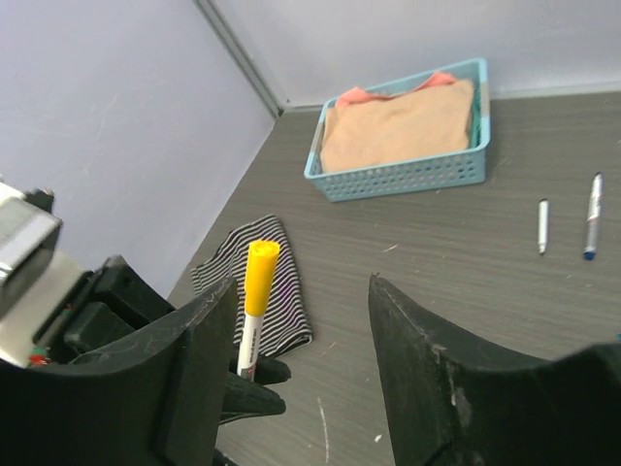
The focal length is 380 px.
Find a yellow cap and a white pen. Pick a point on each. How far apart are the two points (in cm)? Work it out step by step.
Yellow cap: pixel (262, 251), depth ≈ 16.4 cm
White pen: pixel (596, 191), depth ≈ 49.1 cm
Offset in the image plane ≈ 40.3 cm
Depth offset = 49.1 - 16.4 = 32.7 cm
Distance = √(offset in the image plane² + depth offset²) = √(40.3² + 32.7²) = 51.9 cm
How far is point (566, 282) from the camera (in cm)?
45.4
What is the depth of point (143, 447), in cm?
7.0
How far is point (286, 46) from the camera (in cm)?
82.7
